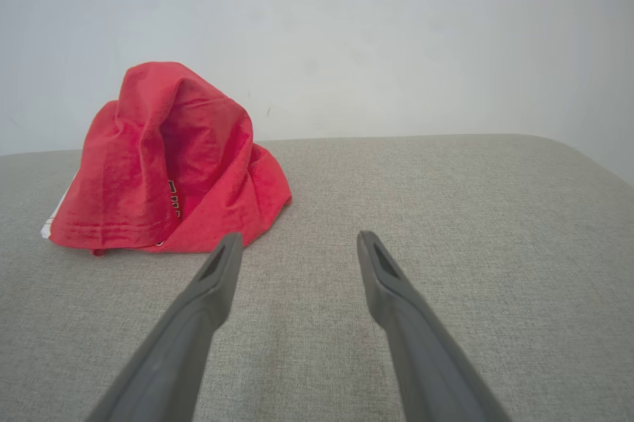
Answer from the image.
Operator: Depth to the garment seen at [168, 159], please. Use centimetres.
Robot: 21.7 cm
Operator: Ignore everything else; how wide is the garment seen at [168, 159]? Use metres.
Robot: 0.157 m
